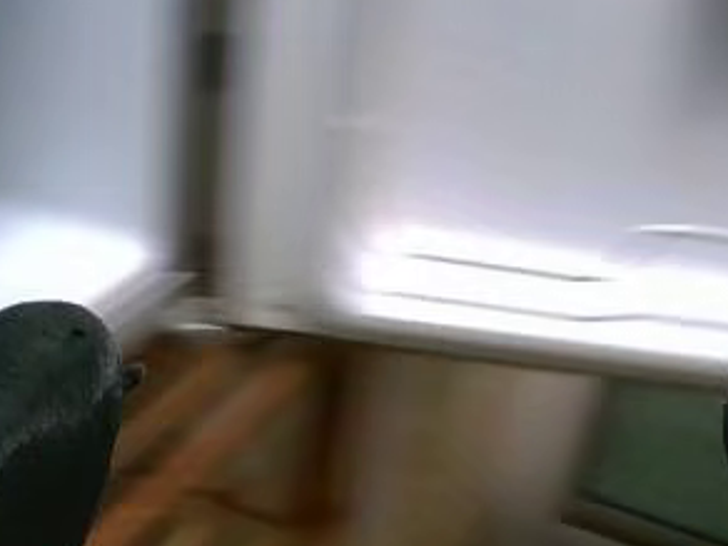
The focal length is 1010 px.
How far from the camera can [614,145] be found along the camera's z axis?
0.431m

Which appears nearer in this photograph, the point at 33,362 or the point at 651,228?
the point at 33,362

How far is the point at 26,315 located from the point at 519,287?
377 mm

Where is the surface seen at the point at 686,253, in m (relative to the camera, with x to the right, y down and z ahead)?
(0.142, -0.009, 0.445)

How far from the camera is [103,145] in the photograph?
499 millimetres

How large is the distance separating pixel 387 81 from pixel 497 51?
1.88 inches

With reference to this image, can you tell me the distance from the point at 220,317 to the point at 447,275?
0.121 meters

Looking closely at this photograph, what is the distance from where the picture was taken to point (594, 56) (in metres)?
0.419

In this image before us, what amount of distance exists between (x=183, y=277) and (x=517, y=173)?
0.582ft

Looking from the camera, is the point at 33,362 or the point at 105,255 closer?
the point at 33,362

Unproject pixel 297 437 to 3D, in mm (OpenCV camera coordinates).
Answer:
(-41, 103, 633)

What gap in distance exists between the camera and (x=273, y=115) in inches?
17.92

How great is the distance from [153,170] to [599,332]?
227 mm

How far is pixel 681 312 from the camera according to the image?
0.445 metres

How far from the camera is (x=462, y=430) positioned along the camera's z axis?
2.704ft

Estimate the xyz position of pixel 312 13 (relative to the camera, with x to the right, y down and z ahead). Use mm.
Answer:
(-21, -108, 425)

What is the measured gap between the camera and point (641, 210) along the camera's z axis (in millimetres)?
440

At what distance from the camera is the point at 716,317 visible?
1.454ft

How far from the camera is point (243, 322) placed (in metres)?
0.506

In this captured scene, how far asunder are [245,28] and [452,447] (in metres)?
0.469
